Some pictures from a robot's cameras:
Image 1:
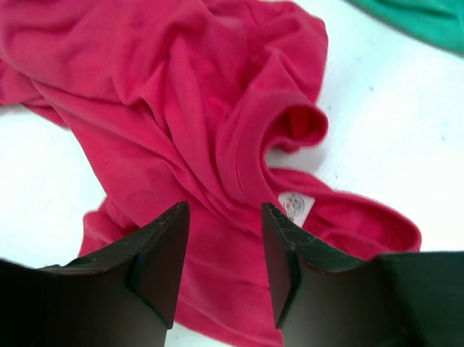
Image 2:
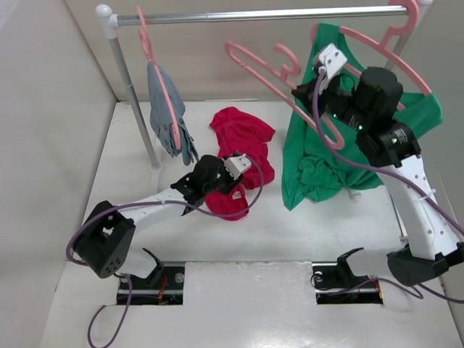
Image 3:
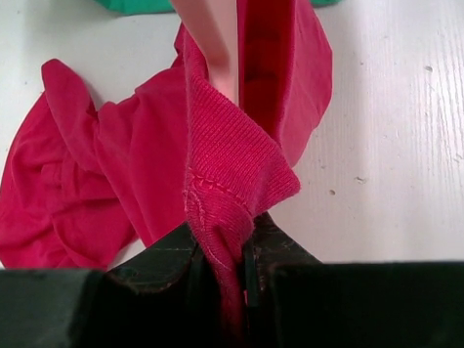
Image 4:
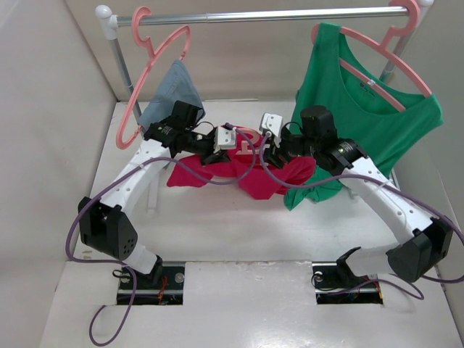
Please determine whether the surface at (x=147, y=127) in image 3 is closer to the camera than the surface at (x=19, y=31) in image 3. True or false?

True.

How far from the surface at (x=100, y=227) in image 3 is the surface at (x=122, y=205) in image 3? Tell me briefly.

4.5 centimeters

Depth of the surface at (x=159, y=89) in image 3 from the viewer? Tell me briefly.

Depth: 34.0 centimeters.

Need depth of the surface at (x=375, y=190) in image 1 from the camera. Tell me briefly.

Somewhere near 21.3 centimeters.

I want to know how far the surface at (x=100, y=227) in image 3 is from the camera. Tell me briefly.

Depth: 37.2 centimeters.

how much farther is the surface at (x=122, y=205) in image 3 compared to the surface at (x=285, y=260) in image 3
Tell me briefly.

Looks like 26.5 centimeters.

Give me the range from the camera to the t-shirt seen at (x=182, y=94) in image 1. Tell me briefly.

21.0 centimeters or so.

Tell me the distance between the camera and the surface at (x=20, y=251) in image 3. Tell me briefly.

I'd say 39.4 centimeters.

